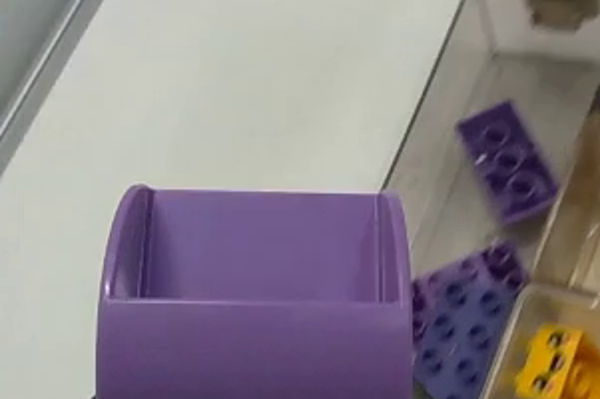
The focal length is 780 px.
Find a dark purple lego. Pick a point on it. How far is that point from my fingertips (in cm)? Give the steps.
Where the fingertips would meet: pixel (269, 365), depth ≈ 14.9 cm
Dark purple lego: pixel (519, 180), depth ≈ 37.1 cm
Ahead = object depth - fingertip depth = 37.1 - 14.9 = 22.2 cm
Right of the fingertips ≈ 11.0 cm
Down from the fingertips ≈ -6.4 cm
Straight-line distance = √(ahead² + right² + down²) = √(22.2² + 11.0² + (-6.4)²) = 25.6 cm
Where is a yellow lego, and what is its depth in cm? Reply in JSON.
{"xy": [563, 378], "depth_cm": 30.1}
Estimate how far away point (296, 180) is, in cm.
44.4
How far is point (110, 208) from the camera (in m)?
0.486
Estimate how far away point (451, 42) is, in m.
0.384
